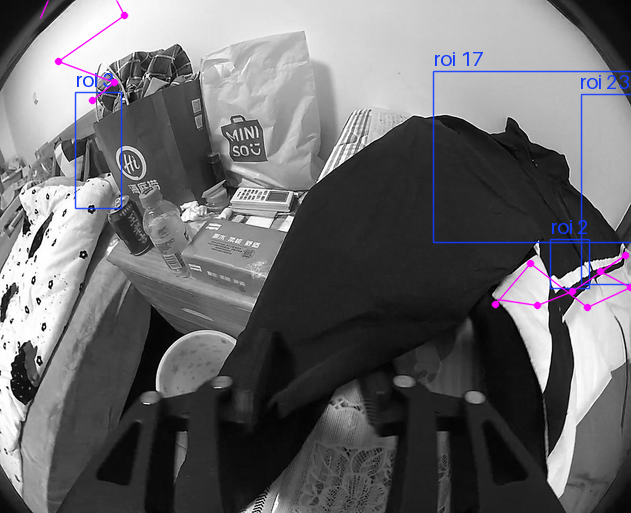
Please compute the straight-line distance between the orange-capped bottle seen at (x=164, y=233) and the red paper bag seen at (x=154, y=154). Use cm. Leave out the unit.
19.1

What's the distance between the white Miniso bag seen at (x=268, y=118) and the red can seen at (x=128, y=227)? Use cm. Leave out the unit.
32.3

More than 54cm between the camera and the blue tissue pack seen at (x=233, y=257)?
no

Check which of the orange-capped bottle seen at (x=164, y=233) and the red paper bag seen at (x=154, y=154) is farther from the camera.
red paper bag

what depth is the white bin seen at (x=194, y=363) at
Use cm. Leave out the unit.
47.1

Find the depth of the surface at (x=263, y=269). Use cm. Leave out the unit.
30.1

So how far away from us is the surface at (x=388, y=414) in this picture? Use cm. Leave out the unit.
6.7

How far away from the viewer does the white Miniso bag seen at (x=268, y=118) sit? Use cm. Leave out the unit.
36.3

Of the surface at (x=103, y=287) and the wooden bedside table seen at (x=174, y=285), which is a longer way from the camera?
surface at (x=103, y=287)

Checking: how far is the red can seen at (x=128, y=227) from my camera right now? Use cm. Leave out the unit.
35.1

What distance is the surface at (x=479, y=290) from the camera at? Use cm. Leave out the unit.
12.3

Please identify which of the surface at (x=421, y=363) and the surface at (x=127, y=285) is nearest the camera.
surface at (x=421, y=363)

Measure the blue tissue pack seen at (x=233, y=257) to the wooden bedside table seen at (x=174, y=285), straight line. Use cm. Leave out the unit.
14.8

